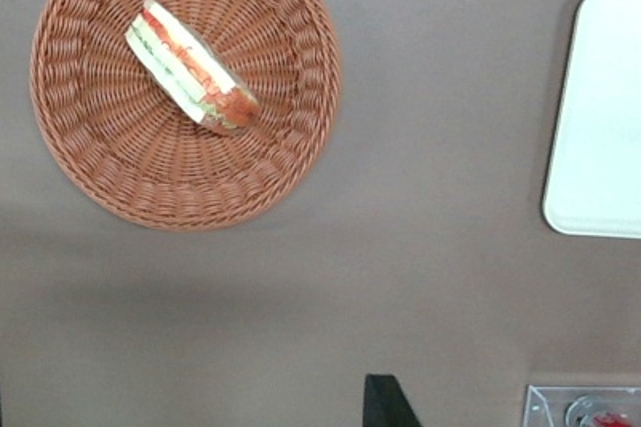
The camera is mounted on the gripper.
> If each half of the frame held a separate inventory, which half's inventory, left or right, would be missing the sandwich?
right
> Claim one: the basket at pixel (101, 147) is longer than the sandwich. Claim two: the basket at pixel (101, 147) is shorter than the sandwich. Which one can be accepted, claim two or claim one?
claim one
> If a lidar swept both from the same distance, which of the basket at pixel (101, 147) or the sandwich would it hit with fewer beams?
the sandwich
